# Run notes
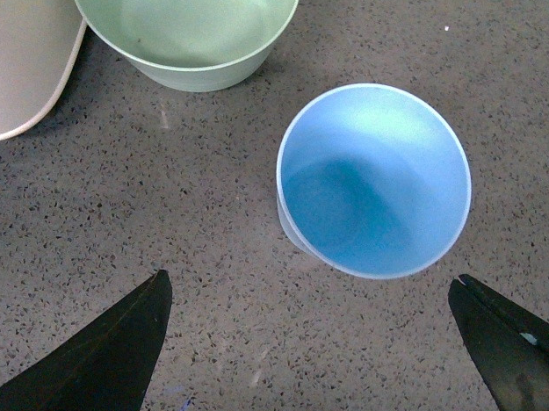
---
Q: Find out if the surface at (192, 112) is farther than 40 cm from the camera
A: no
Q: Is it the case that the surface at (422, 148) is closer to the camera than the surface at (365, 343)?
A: yes
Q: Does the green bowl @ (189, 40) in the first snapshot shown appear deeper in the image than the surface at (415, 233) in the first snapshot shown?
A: yes
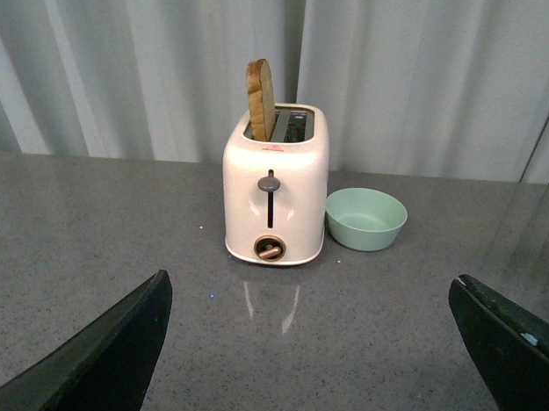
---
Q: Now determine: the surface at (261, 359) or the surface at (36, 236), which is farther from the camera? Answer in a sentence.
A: In this photo, of the surface at (261, 359) and the surface at (36, 236), the more distant one is the surface at (36, 236).
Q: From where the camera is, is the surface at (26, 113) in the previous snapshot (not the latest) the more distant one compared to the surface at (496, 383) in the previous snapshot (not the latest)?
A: yes
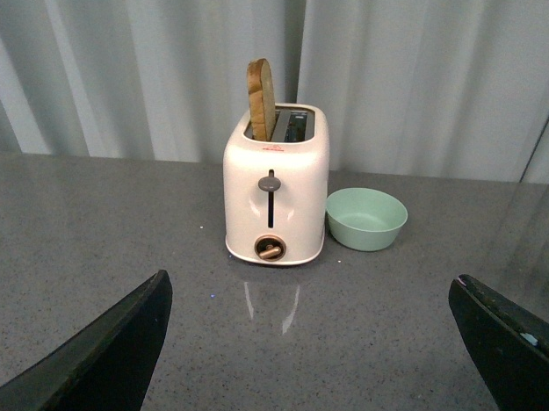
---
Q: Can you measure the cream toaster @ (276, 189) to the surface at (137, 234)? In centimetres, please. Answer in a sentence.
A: distance from the cream toaster @ (276, 189) to the surface at (137, 234) is roughly 27.0 cm
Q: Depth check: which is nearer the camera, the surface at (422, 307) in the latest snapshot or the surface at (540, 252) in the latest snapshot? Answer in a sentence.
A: Looking at the surface at (422, 307) in the latest snapshot and the surface at (540, 252) in the latest snapshot, what sits nearer the lens is the surface at (422, 307) in the latest snapshot.
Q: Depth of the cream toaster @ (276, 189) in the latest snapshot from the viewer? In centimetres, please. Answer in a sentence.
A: The cream toaster @ (276, 189) in the latest snapshot lies at roughly 37.4 cm from the camera.
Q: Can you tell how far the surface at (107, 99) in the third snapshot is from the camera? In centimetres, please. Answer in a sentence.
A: The surface at (107, 99) in the third snapshot has a depth from the camera of 70.1 cm.
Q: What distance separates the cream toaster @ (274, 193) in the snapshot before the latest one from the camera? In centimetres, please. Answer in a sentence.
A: Along the camera's viewing axis, the cream toaster @ (274, 193) in the snapshot before the latest one is 39.3 cm out.
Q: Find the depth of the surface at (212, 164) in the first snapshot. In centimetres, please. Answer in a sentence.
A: From where the picture was taken, the surface at (212, 164) in the first snapshot is about 21.4 cm away.
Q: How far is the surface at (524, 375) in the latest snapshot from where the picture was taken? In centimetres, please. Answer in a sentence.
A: The camera is separated from the surface at (524, 375) in the latest snapshot by 7.4 cm.
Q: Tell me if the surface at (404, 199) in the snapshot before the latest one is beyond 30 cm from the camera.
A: yes
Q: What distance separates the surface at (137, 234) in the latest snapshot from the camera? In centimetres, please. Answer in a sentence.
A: The photo places the surface at (137, 234) in the latest snapshot at a depth of 53.2 cm.
